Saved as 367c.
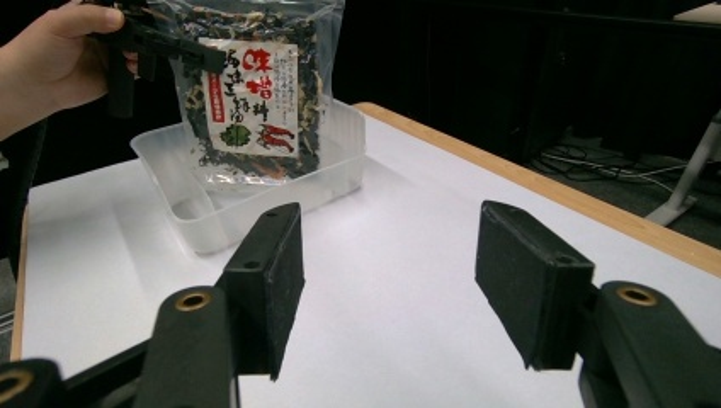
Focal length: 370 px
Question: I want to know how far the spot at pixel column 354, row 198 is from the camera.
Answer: Around 44.9 centimetres.

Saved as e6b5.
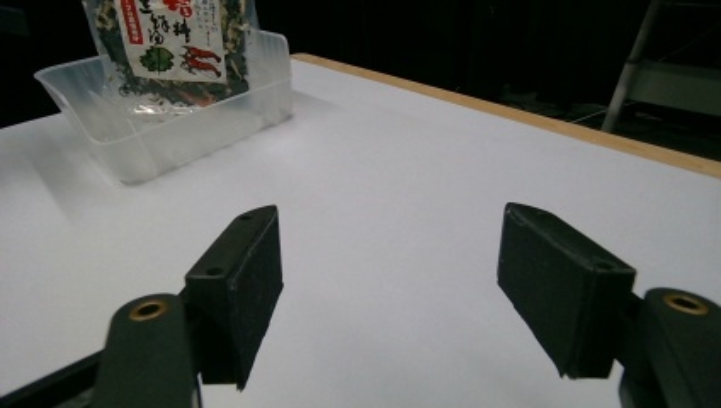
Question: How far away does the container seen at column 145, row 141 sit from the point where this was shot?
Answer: Around 34.6 centimetres.

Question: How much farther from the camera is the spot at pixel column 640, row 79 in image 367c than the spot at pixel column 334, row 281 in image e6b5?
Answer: 145.1 centimetres.

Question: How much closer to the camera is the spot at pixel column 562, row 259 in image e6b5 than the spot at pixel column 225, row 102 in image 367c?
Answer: 31.9 centimetres.

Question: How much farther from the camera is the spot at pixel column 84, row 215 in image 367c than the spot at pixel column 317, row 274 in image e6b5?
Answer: 18.8 centimetres.

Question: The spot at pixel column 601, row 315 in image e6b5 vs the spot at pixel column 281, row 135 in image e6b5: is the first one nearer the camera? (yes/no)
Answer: Yes.

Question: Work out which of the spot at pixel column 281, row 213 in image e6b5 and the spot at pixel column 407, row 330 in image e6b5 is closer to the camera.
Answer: The spot at pixel column 407, row 330 in image e6b5.

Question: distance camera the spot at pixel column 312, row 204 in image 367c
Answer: Around 42.2 centimetres.

